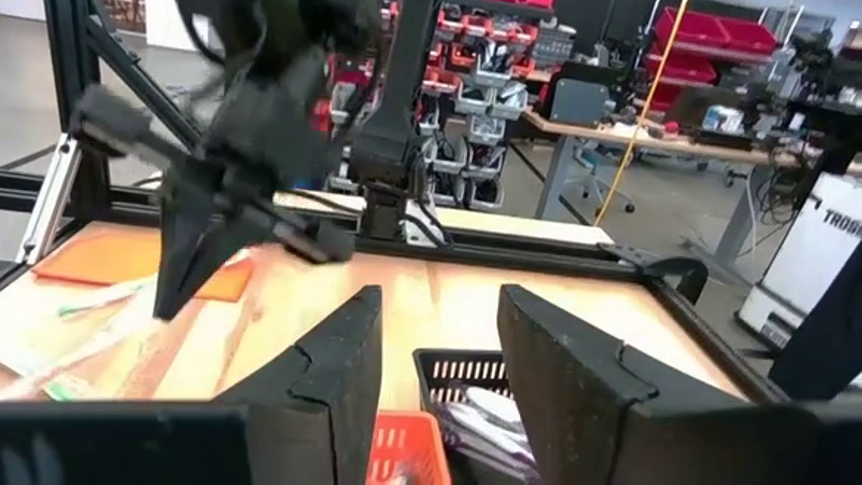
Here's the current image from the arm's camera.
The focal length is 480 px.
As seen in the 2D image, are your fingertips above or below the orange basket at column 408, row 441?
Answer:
above
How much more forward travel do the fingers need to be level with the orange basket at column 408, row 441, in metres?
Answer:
0.142
